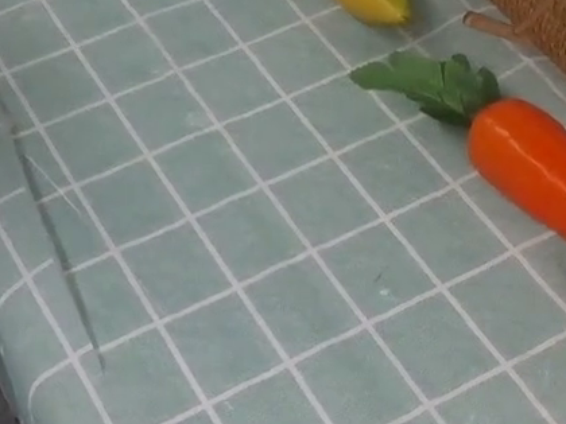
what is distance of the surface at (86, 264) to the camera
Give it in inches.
22.5in
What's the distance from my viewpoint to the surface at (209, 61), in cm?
66.1cm
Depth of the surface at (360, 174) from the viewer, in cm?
60.3cm
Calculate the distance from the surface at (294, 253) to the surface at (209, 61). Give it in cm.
14.2cm
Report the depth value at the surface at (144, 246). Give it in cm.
57.7cm
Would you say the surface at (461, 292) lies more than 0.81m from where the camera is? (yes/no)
no
